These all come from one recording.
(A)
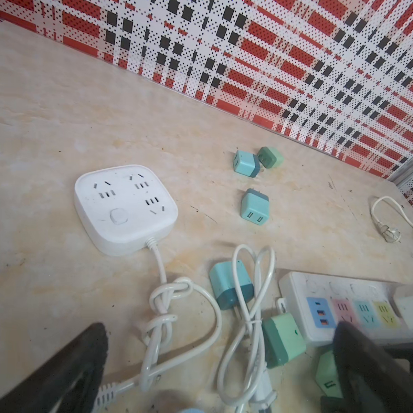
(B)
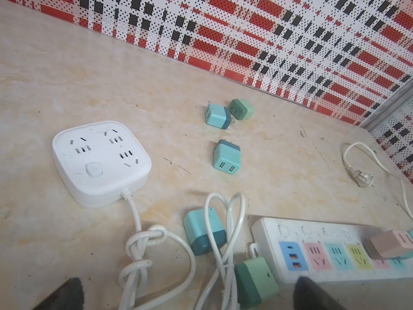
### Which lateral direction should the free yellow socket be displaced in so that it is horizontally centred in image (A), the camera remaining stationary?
left

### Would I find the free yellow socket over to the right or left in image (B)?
right

